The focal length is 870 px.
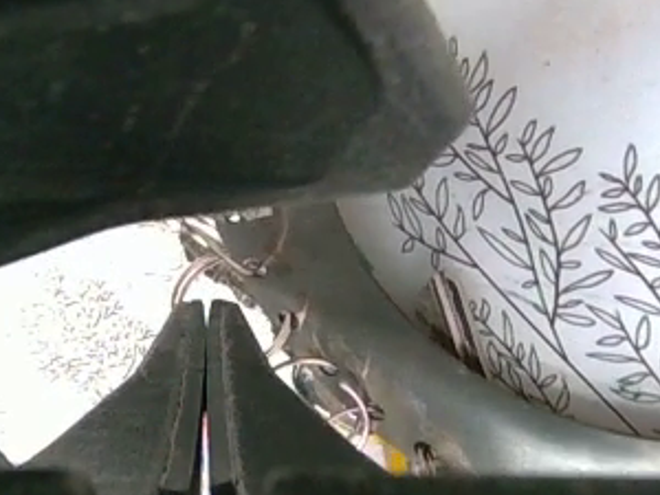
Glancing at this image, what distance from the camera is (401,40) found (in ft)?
0.18

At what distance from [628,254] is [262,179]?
0.08 metres

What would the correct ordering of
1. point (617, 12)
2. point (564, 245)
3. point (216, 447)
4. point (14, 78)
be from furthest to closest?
point (564, 245) > point (617, 12) > point (216, 447) > point (14, 78)

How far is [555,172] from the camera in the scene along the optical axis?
12.7 cm

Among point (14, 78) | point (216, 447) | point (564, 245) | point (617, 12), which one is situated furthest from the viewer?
point (564, 245)

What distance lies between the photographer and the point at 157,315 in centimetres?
19.3

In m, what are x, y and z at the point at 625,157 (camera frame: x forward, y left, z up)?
(0.121, -0.039, 0.012)

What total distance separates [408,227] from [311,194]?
2.95 inches

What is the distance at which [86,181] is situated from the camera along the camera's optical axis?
0.06 meters

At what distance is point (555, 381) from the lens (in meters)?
0.15

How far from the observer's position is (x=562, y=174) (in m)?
0.13

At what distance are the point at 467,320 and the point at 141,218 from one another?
0.306 ft

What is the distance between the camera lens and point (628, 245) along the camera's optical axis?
0.420ft

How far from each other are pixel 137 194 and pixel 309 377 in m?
0.11

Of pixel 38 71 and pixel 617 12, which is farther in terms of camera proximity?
pixel 617 12

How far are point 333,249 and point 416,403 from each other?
31 mm

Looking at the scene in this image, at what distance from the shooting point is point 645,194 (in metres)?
0.12

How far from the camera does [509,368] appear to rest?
0.497ft

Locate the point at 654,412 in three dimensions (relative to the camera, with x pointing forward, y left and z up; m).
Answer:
(0.142, -0.050, -0.025)

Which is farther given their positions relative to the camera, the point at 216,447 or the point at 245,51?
the point at 216,447

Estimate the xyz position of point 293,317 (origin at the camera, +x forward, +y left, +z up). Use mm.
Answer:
(163, 7, -13)
